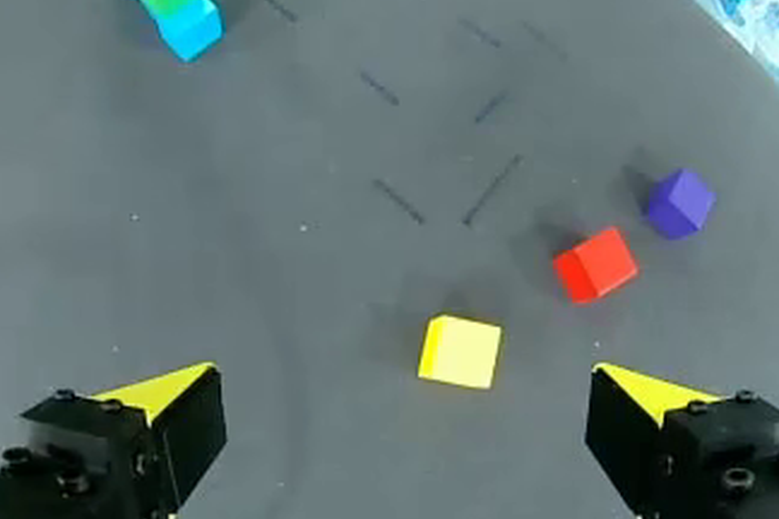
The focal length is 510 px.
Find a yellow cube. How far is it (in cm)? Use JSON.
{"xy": [460, 354], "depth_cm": 22.9}
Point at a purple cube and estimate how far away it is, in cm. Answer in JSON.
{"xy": [679, 210], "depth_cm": 28.2}
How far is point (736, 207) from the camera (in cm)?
33.0
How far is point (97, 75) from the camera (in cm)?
27.0
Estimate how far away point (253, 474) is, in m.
0.219
